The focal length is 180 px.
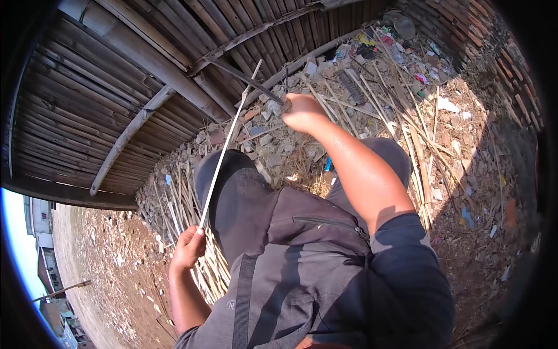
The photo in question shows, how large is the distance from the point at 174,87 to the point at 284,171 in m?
0.586

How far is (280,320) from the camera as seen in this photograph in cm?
17.4

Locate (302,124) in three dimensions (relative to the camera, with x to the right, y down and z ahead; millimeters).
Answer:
(54, -99, 363)

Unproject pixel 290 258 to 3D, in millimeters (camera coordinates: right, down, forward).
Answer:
(25, 160, 302)

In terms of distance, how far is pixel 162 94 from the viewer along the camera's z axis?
1.831 feet

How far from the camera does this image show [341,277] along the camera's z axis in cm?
22.9

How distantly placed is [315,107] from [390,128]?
550 mm

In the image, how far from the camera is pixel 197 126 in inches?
34.17

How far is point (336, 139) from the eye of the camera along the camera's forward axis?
32.6 cm

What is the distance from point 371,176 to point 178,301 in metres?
0.500

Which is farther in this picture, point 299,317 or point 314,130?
point 314,130

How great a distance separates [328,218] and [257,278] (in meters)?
0.165

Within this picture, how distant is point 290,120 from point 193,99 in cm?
50.8

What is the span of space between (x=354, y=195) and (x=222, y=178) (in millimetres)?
293

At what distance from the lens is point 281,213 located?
29.8cm

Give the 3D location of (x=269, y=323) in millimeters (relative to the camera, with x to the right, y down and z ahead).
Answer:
(-10, 199, 172)

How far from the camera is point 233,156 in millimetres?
447

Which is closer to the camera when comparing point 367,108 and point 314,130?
point 314,130

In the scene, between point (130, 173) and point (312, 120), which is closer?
point (312, 120)

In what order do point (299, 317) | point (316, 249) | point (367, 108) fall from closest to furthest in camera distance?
point (299, 317), point (316, 249), point (367, 108)

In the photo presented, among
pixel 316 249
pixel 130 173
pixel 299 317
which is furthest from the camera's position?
pixel 130 173

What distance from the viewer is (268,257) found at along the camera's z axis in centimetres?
33.0

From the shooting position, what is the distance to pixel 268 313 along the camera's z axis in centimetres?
18.8
